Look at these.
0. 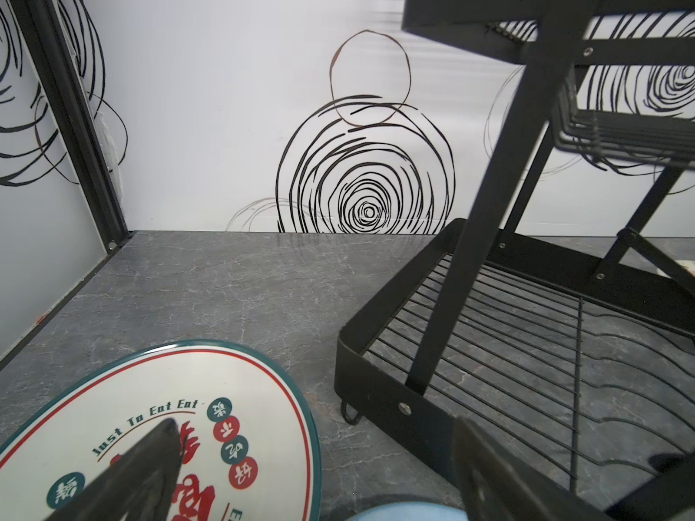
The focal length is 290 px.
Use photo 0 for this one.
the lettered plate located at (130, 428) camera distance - 19.5 centimetres
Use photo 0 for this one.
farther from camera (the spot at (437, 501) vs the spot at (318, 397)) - The spot at (318, 397)
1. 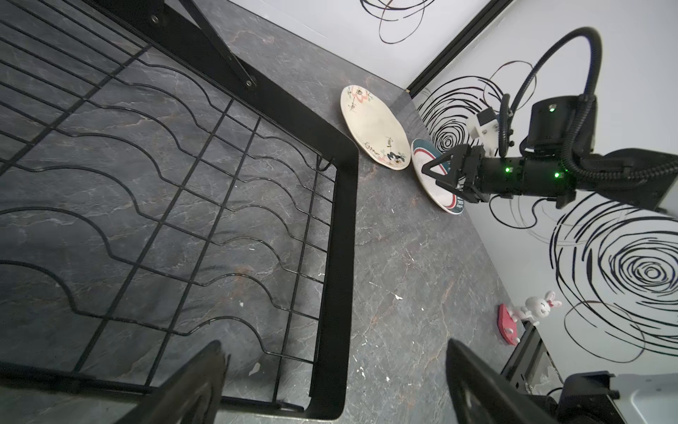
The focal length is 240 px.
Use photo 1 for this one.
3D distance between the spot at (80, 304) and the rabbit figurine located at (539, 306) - 67.8 centimetres
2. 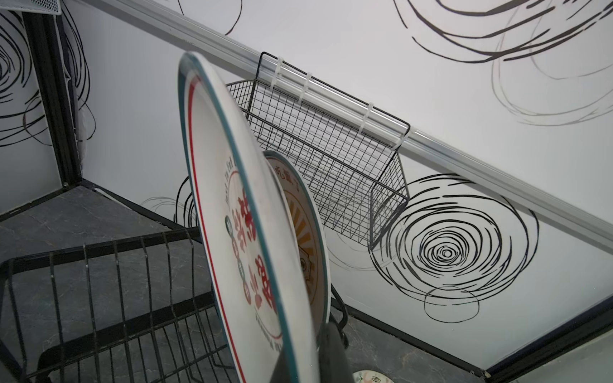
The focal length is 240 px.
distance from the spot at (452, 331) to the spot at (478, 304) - 10.4 centimetres
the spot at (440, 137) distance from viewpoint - 40.6 centimetres
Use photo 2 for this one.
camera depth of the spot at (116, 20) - 46.4 centimetres
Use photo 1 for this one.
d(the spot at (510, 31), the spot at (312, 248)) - 75.5 centimetres
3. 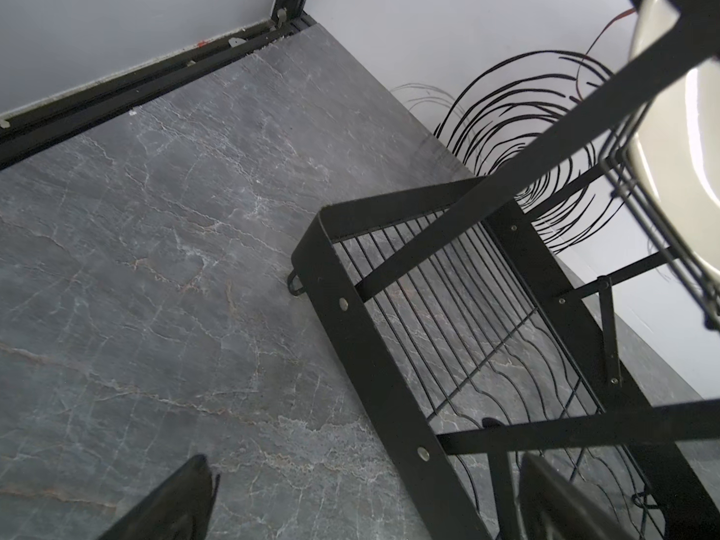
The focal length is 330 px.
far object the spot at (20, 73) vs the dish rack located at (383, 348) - The spot at (20, 73)
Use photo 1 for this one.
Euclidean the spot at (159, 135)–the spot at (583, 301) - 83.5 centimetres
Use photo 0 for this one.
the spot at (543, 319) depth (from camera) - 32.9 centimetres
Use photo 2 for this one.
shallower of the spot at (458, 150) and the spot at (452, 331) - The spot at (458, 150)
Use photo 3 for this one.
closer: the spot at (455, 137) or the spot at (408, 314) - The spot at (408, 314)
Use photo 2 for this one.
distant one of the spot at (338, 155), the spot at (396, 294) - The spot at (396, 294)
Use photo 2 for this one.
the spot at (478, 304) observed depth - 54.1 centimetres
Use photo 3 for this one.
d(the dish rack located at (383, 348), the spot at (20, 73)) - 31.8 centimetres
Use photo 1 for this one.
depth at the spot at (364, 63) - 66.3 centimetres
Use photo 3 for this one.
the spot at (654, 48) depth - 8.9 centimetres
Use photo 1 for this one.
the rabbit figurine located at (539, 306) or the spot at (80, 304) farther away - The rabbit figurine located at (539, 306)
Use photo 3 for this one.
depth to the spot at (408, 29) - 48.2 centimetres
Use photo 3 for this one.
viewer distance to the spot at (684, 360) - 62.7 centimetres
